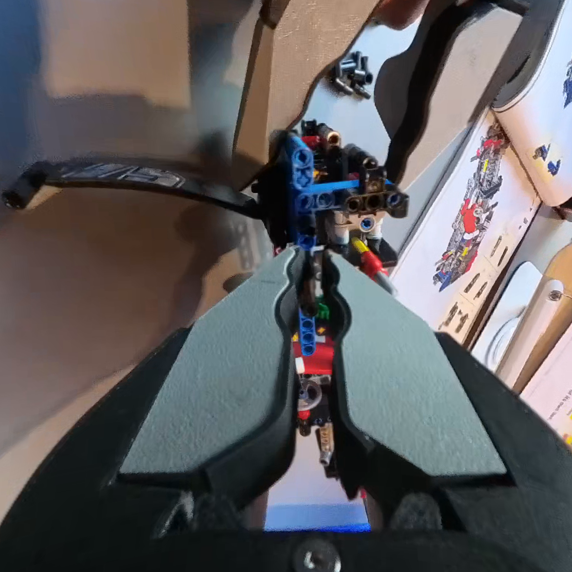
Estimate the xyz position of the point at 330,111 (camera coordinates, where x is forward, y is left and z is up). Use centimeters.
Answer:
(24.6, -2.9, 10.8)

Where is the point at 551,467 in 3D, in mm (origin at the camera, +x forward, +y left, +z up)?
(62, -45, -30)

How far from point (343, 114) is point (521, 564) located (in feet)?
0.824

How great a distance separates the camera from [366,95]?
0.250 meters

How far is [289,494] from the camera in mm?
383

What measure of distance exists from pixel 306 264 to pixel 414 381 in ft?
0.228

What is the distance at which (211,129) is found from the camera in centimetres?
21.0

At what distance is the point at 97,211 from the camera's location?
195 millimetres

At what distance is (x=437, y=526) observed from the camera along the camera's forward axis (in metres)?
0.055

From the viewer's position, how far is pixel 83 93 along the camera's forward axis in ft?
0.574

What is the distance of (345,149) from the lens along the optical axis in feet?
0.546

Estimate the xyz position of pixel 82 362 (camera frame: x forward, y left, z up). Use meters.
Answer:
(0.219, 0.107, -0.041)

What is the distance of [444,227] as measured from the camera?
35.3 centimetres

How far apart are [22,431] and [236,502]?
19.6 cm

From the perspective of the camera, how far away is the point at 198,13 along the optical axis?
187 millimetres
